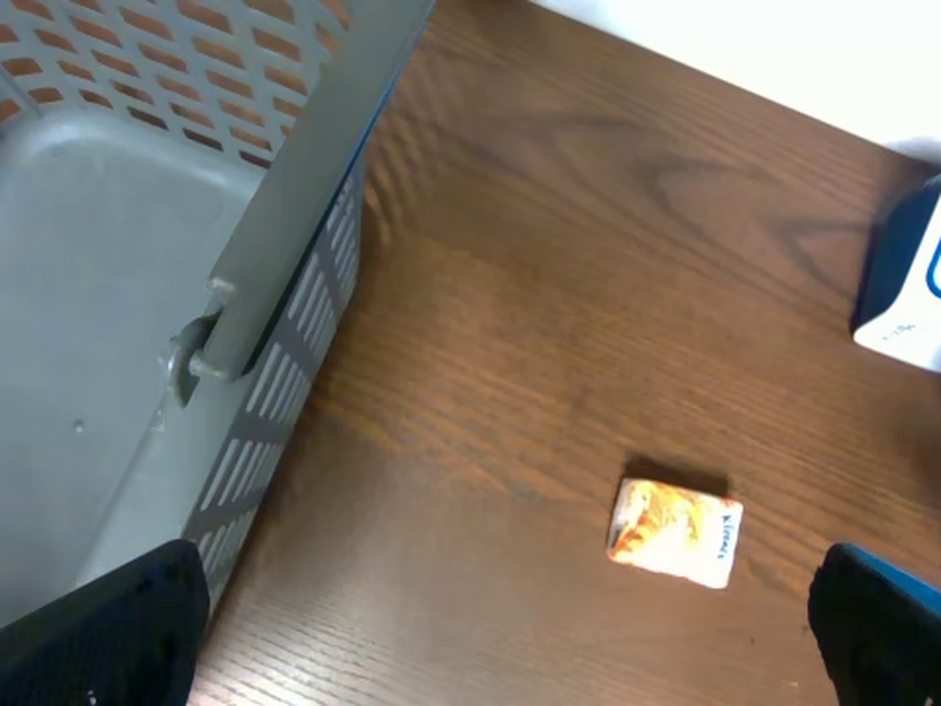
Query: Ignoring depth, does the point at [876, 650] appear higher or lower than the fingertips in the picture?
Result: lower
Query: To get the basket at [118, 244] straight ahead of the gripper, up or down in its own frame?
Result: down
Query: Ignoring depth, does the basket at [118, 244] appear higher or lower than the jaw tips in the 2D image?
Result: higher
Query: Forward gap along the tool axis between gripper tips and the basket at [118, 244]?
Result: about 0.316m
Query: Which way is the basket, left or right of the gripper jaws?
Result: left
